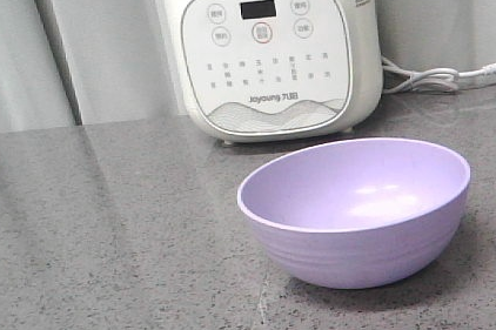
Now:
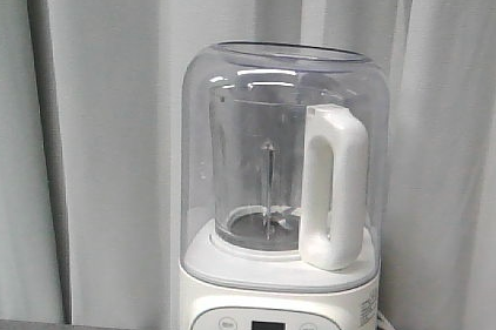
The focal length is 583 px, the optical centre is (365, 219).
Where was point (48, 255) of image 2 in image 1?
[43, 52]
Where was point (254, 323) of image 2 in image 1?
[242, 5]
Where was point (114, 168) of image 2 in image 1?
out of view
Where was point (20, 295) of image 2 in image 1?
[27, 101]
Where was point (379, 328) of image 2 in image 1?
[387, 70]
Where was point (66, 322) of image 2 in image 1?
[78, 124]
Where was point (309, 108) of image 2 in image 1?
out of view
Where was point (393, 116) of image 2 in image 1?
out of view
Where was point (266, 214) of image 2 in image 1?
out of view
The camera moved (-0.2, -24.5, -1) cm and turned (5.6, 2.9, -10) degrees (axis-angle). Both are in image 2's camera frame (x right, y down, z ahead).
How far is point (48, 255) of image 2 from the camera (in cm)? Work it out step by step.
Same point in image 1: (43, 52)
Lens distortion: small
Corrected for the turn = (43, 52) rotated by (-5.6, -2.9, 10) degrees = (43, 53)
Shift in y = 53 - 255 = -202 px
Pixels from centre = 53 - 219 = -166 px
Depth = (focal length * move down - pixels from centre * move ahead) / shift = (583 * (-24.5) - (-166) * (-1)) / (-202) = (-14283.5 - 166) / (-202) = -14449.5 / (-202) = 71.5 cm
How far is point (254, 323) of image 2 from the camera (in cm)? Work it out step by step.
Same point in image 1: (242, 5)
Lens distortion: small
Corrected for the turn = (242, 5) rotated by (-5.6, -2.9, 10) degrees = (249, 46)
Shift in y = 46 - 323 = -277 px
Pixels from centre = 46 - 219 = -173 px
Depth = (focal length * move down - pixels from centre * move ahead) / shift = (583 * (-24.5) - (-173) * (-1)) / (-277) = (-14283.5 - 173) / (-277) = -14456.5 / (-277) = 52.2 cm
